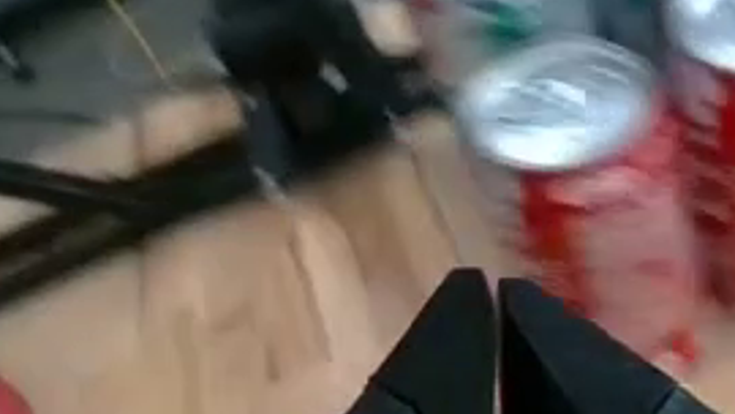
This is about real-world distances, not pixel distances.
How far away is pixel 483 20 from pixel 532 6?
16 millimetres

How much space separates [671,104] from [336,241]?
39.9 cm

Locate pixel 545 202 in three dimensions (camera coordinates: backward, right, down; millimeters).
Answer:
(-239, 49, -1)

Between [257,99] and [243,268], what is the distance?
134 millimetres

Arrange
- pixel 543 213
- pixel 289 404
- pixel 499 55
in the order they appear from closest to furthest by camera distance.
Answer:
pixel 543 213 → pixel 499 55 → pixel 289 404

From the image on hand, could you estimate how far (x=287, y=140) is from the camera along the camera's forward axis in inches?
27.19

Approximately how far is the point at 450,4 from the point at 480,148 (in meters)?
0.051

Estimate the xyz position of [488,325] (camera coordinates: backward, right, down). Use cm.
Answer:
(-8.8, 1.2, 1.2)

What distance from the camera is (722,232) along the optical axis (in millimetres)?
271

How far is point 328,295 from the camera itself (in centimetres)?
60.7

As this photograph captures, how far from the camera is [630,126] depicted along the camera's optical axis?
235mm

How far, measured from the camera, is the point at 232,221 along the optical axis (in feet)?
2.289

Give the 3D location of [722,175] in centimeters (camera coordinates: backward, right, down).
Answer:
(-25.2, 10.4, -0.9)

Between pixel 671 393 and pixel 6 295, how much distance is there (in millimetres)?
728

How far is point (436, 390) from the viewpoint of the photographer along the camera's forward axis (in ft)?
0.242

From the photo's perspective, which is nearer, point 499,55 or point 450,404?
point 450,404

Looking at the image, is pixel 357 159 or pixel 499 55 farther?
pixel 357 159

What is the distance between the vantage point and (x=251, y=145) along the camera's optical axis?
27.51 inches

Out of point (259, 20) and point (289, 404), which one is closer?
point (289, 404)

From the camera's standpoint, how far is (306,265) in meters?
0.635

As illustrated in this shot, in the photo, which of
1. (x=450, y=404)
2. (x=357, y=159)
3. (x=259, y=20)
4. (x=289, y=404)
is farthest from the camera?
(x=357, y=159)

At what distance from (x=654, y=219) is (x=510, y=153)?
45 millimetres

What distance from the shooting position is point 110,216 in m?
0.722
